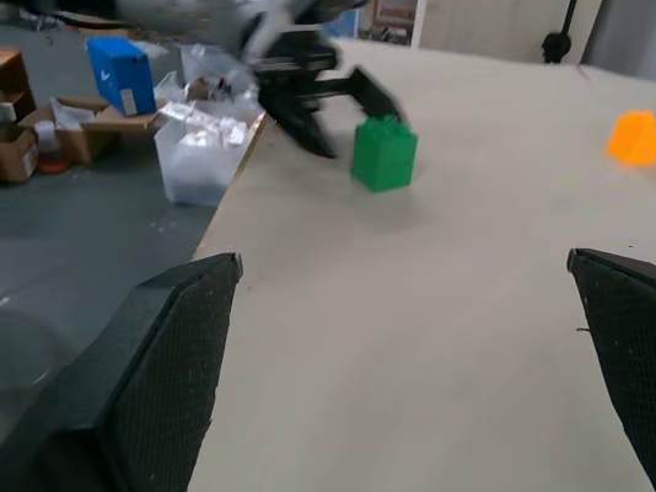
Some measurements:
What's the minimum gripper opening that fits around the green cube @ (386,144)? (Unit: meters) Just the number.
0.043
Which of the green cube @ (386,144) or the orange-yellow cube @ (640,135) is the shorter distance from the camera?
green cube
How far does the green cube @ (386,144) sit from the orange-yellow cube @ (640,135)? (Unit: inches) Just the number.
10.3
